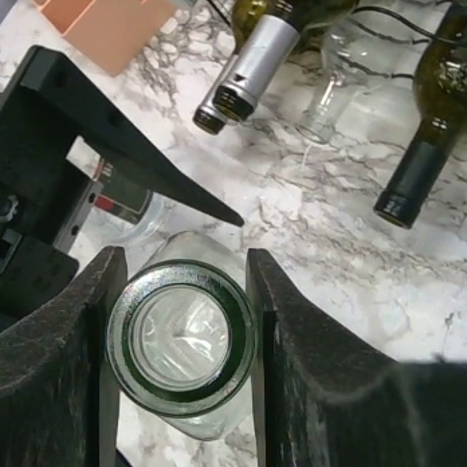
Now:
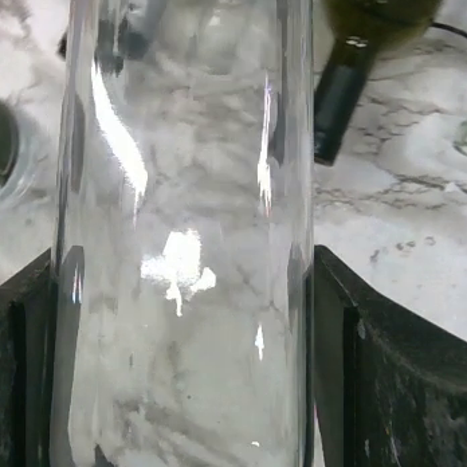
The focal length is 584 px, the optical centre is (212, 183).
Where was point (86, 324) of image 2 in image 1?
moved
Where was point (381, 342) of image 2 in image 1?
on the gripper
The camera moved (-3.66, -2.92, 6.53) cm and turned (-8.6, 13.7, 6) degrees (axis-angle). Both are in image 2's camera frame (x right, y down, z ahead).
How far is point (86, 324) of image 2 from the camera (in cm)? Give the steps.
In image 1: it moved, so can't triangulate
Estimated depth: about 11.4 cm
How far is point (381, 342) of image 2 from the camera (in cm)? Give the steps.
In image 1: it moves with the camera, so can't triangulate
Estimated depth: about 8.2 cm
